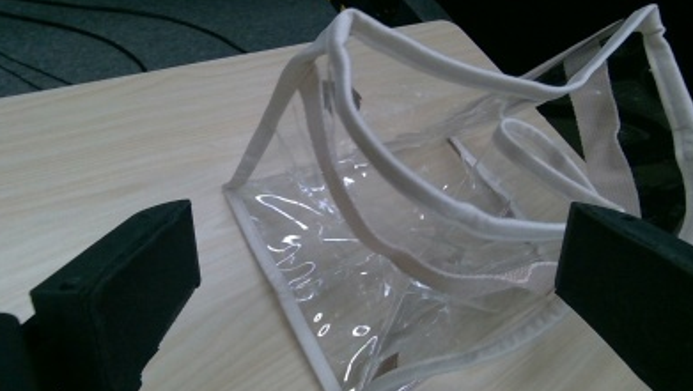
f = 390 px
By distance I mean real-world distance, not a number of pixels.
How far is pixel [172, 34] located from pixel [201, 112]?
111.9 cm
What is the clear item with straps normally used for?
Carrying things
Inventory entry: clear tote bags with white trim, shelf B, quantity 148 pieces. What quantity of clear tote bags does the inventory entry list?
148 pieces
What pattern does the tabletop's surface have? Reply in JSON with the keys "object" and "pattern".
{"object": "tabletop", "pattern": "wood grain"}
What's the camera's distance to pixel [243, 167]?
28.3 cm
Estimate the distance from the camera to the bag at pixel [410, 223].
34.7 cm
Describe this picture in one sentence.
A clear plastic bag with white trim and straps lies on a light wood-grain table, with two black gripper fingers in the foreground.
